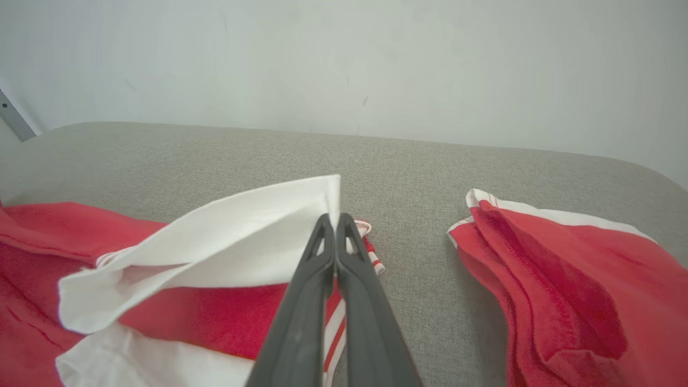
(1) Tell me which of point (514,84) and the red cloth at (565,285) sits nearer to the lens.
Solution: The red cloth at (565,285).
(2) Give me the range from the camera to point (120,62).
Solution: Roughly 56.9 cm.
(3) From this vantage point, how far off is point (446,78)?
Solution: It's about 44.4 cm away.
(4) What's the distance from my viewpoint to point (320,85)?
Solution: It's about 50.1 cm away.
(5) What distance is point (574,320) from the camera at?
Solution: It's roughly 11.2 cm from the lens.
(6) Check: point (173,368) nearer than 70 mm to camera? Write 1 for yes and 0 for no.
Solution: 0
